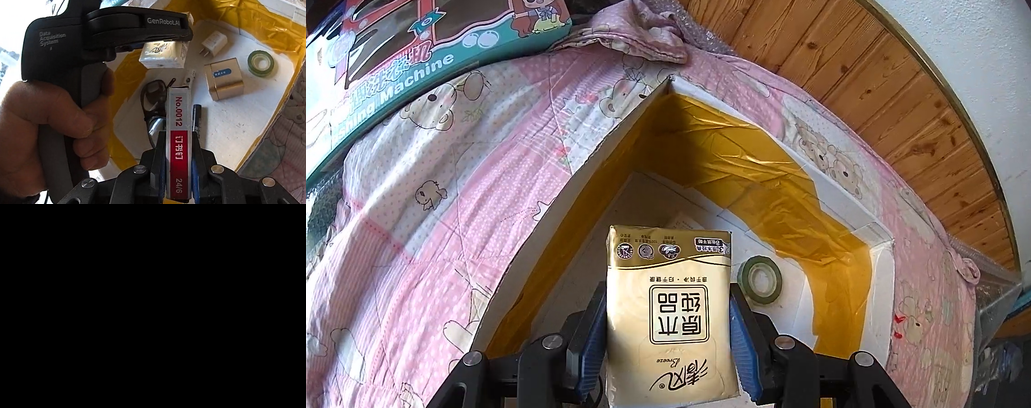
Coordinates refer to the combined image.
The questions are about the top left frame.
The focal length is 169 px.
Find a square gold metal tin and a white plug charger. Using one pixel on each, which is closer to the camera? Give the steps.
Square gold metal tin: pixel (225, 82), depth: about 23.8 cm
White plug charger: pixel (212, 42), depth: about 30.3 cm
Compare the depths: 23.8 < 30.3
Closer: square gold metal tin
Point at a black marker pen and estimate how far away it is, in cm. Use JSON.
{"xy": [196, 113], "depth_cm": 27.4}
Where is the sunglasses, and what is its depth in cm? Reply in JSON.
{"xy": [152, 92], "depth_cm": 31.4}
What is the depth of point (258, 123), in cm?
24.0
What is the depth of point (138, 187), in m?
0.070
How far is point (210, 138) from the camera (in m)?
0.258
